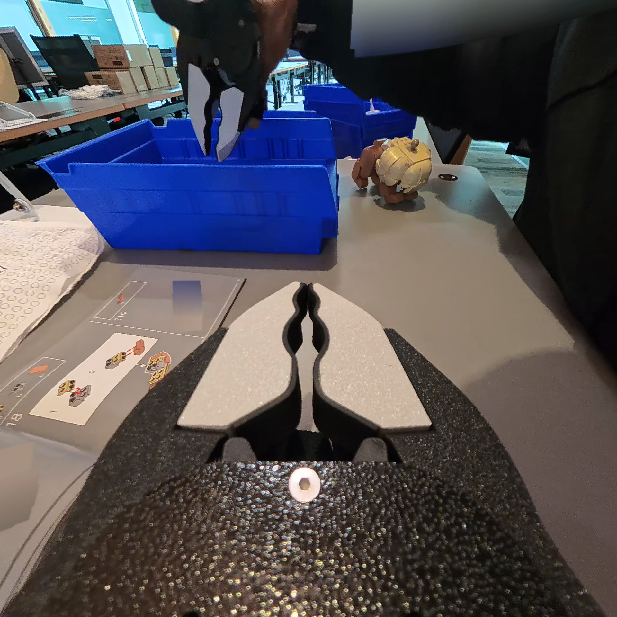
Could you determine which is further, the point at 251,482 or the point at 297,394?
the point at 297,394

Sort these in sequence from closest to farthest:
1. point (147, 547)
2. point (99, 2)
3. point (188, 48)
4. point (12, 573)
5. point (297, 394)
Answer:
point (147, 547), point (297, 394), point (12, 573), point (188, 48), point (99, 2)

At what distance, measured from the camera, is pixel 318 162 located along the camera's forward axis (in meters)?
0.41

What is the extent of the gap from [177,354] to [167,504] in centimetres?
18.3

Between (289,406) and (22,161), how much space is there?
80.71 inches

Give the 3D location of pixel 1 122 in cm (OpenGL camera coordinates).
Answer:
(-143.6, 86.8, -121.1)

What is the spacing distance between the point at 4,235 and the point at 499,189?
2.95m

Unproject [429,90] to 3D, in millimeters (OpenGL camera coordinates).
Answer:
(143, 257, -304)

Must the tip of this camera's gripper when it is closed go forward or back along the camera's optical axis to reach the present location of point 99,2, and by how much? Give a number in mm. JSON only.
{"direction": "forward", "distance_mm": 4284}

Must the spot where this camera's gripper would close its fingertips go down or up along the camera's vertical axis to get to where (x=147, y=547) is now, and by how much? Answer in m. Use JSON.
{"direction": "down", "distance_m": 0.049}

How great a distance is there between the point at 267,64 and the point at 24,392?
398mm

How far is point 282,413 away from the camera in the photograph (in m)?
0.07

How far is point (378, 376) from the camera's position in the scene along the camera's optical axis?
7.6 cm

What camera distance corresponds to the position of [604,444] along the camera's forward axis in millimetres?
162

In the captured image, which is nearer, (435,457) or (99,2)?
(435,457)

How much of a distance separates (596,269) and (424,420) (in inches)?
10.03

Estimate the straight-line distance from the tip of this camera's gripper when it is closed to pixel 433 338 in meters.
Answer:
0.14

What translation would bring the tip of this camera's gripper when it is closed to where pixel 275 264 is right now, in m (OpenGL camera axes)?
(-0.038, 0.040, -0.159)

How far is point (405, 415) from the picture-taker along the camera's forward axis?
2.57 inches

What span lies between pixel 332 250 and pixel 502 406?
224mm

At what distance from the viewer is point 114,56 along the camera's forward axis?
6.550 feet

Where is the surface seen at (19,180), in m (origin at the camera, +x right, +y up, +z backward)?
(-1.649, 0.730, -1.476)

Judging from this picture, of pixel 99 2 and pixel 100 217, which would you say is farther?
pixel 99 2

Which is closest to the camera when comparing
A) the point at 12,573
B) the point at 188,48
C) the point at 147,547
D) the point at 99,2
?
the point at 147,547

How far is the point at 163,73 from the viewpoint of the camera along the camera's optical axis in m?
2.30

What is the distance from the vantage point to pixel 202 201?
26.8cm

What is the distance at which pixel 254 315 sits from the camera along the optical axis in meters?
0.10
